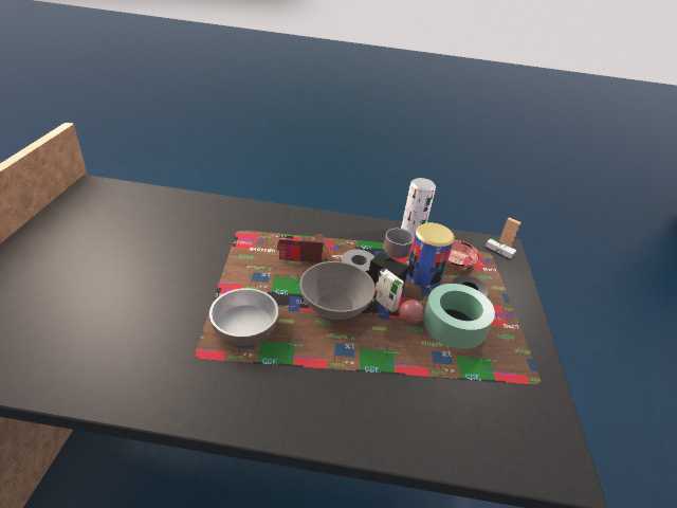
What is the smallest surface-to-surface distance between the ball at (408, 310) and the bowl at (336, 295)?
55 mm

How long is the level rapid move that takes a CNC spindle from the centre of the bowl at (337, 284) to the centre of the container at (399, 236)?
233 mm

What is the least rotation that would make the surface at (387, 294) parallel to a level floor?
90 deg

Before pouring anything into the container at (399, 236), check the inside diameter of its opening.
56 mm

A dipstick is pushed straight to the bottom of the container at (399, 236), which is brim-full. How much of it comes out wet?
29 mm

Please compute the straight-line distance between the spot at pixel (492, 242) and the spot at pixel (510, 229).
49 mm

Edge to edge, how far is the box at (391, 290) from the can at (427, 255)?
76 mm

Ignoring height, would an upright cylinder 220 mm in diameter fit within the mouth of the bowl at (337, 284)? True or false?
False

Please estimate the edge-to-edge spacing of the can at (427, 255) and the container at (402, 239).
29 mm

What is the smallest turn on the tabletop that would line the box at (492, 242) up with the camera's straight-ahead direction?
53 deg

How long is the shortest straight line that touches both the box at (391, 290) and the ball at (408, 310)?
11 mm

